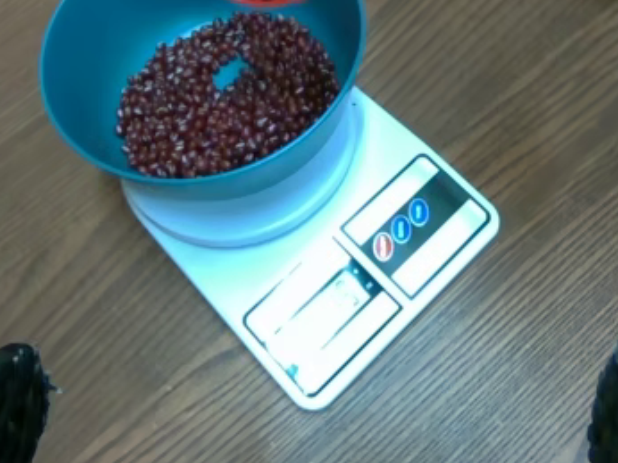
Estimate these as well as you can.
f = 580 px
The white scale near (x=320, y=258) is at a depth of 320 mm.
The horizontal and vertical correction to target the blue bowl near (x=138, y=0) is 114 mm left and 12 mm up.
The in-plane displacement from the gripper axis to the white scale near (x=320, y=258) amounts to 5 mm left and 111 mm down.
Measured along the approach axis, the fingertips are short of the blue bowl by 284 mm.
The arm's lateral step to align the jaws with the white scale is 5 mm left.
